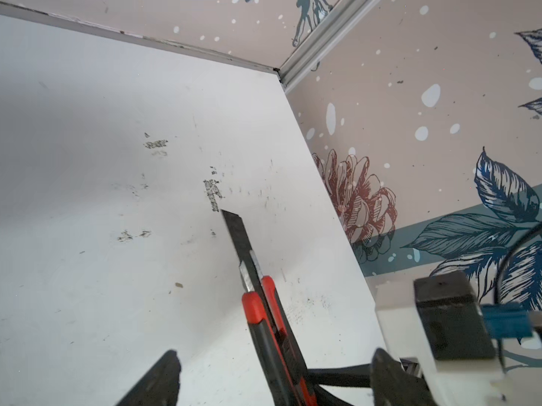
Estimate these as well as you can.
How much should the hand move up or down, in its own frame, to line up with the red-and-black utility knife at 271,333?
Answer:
Down: 5.2cm.
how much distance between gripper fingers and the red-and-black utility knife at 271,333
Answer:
About 7.6cm.
